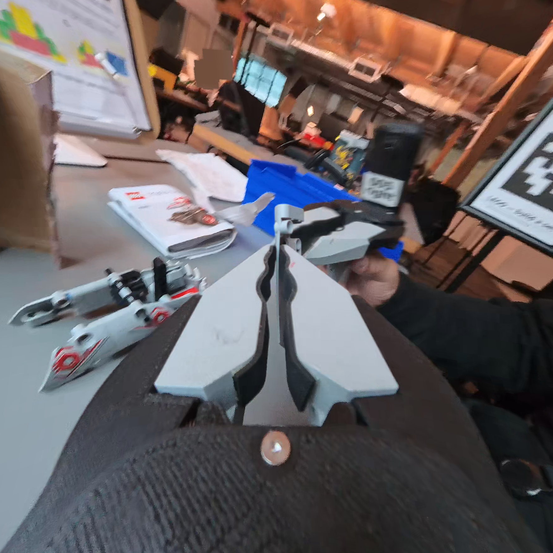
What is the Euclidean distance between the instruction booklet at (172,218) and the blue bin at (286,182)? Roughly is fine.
Looks like 19 cm.
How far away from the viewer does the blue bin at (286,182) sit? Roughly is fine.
The depth is 40 cm.
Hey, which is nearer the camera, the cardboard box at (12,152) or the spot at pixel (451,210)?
The cardboard box at (12,152) is nearer.
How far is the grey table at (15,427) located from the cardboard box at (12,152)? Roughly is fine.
17 cm
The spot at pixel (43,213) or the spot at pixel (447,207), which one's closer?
The spot at pixel (43,213) is nearer.
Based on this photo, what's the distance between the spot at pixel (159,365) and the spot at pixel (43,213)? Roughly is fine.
I'd say 21 cm.
